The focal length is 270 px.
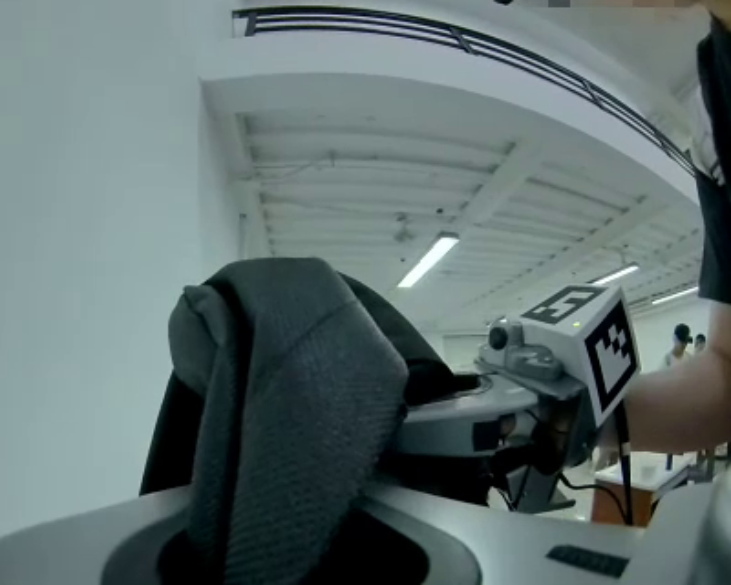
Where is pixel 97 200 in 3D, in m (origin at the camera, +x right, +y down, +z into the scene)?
(-0.509, -0.218, 0.386)

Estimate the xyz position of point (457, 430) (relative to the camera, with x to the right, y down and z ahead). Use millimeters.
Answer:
(56, 75, 147)

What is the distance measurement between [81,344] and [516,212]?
3.354m

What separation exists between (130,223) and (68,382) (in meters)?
0.412

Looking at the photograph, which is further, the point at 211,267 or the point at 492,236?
the point at 492,236

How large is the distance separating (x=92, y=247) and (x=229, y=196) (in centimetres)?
141.5

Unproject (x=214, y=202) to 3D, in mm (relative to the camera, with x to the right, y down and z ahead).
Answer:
(-758, -509, 1303)

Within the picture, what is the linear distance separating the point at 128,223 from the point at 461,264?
394.2cm

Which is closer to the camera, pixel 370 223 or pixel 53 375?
pixel 53 375

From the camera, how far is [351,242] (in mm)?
3176

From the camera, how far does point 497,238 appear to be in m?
3.320

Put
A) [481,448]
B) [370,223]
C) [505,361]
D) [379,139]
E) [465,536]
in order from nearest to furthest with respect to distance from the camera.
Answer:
[465,536] < [481,448] < [505,361] < [379,139] < [370,223]

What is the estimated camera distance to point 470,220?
2.643 meters

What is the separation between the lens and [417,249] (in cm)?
345.1

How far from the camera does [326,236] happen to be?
299.6 centimetres

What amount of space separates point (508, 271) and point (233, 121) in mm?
4188

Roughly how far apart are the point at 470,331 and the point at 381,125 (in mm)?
5019

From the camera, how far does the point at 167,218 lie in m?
0.724

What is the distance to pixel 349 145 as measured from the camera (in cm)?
189.8

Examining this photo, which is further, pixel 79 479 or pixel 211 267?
pixel 211 267

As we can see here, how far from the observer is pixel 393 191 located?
2423mm

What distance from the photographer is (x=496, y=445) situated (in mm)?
148

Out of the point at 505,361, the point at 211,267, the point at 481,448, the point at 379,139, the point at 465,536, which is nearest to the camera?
the point at 465,536
